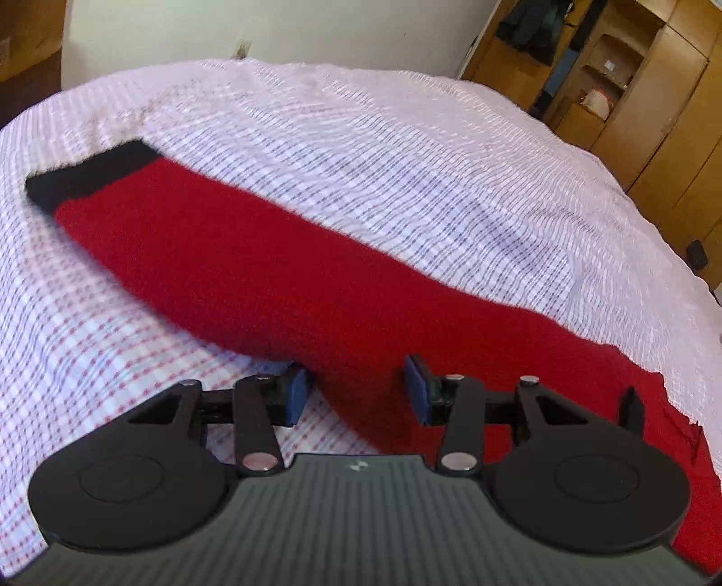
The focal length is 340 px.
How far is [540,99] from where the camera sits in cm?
227.1

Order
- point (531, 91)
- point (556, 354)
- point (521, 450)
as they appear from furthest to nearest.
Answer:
point (531, 91) > point (556, 354) > point (521, 450)

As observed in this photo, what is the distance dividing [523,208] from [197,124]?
39.0cm

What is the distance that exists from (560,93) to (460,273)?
3072mm

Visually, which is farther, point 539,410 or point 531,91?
point 531,91

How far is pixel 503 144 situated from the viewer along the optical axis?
579 millimetres

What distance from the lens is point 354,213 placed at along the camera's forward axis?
25.4cm

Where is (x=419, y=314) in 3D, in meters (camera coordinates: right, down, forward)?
(0.032, 0.016, 0.183)

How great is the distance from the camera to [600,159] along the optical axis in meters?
1.95

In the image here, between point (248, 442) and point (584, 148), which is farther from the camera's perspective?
point (584, 148)

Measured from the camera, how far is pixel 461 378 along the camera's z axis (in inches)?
4.06

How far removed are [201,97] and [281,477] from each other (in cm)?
38.7

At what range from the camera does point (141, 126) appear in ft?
0.81

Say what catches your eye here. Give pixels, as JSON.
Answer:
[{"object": "wooden wardrobe", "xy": [632, 90]}, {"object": "black cuff", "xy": [90, 173]}]

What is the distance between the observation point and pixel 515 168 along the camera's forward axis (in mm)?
495

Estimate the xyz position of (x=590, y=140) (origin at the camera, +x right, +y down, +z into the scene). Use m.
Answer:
(1.781, -1.124, 1.983)

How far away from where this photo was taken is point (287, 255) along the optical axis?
17.8cm

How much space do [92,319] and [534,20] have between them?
3.11m
